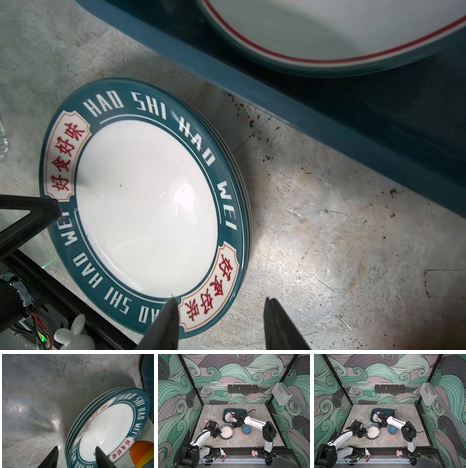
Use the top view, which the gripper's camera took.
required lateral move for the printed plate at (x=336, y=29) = Right
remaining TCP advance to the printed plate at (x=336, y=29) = 7.0cm
